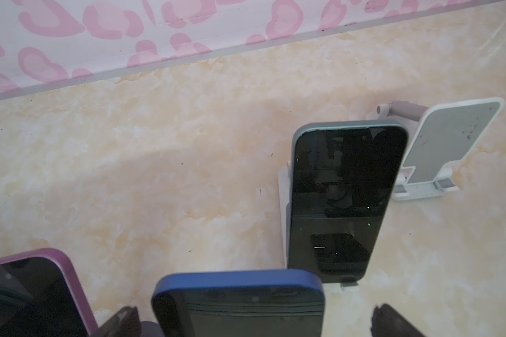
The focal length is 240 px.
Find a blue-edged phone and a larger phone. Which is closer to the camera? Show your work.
Blue-edged phone: at (242, 322), depth ≈ 10.0 cm
Larger phone: at (346, 155), depth ≈ 15.4 cm
Depths: 10.0 < 15.4
Answer: blue-edged phone
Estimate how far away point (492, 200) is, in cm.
26.6
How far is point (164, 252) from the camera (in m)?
0.27
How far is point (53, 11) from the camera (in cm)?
31.4
